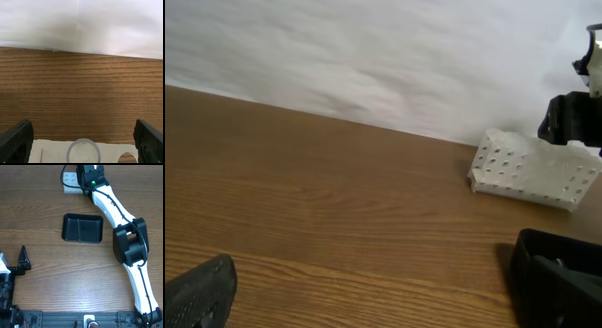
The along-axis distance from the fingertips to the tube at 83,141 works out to 6 centimeters.
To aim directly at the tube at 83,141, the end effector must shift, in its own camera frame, down.
